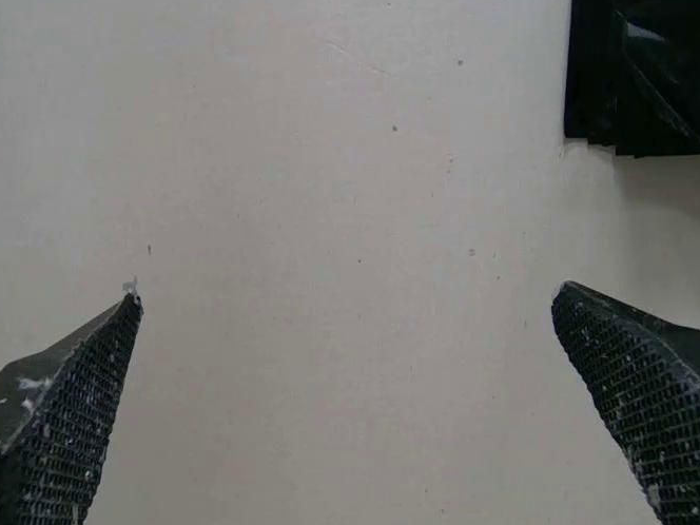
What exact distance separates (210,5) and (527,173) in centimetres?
32.2

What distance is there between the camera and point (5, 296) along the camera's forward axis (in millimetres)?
547

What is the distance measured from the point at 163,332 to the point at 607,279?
0.451 meters

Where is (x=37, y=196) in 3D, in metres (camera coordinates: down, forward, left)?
(-0.053, 0.523, 0.337)

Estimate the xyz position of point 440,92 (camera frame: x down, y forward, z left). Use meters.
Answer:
(-0.118, 0.484, -0.082)

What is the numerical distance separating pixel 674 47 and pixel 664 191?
103 mm

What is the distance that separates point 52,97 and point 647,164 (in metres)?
0.579

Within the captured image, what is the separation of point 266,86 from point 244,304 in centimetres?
16.8

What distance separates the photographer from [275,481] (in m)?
0.570

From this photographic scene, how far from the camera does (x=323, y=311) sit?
1.744 ft

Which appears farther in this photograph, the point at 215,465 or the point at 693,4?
the point at 215,465

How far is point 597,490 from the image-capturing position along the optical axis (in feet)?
1.818

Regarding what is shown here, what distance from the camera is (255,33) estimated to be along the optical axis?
18.99 inches

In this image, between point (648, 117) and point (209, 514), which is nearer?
point (648, 117)

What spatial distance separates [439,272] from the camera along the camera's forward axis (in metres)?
0.518

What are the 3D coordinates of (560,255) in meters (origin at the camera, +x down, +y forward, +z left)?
(-0.005, 0.508, -0.199)

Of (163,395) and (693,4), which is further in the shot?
(163,395)

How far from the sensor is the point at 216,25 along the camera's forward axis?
483 millimetres

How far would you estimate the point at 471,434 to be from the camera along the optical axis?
1.805ft

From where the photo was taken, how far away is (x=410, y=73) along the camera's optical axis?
483 mm

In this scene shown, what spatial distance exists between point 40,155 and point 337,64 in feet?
1.053
